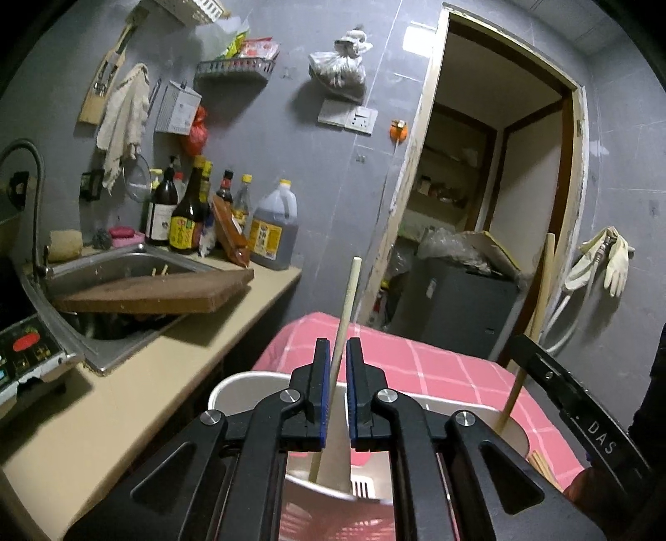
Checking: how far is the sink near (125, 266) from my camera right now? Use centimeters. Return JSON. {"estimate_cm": 49.8}
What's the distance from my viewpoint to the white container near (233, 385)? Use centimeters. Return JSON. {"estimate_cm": 11.4}
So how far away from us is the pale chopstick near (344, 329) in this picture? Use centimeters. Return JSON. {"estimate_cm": 12.9}
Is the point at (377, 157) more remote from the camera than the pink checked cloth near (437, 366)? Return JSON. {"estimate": true}
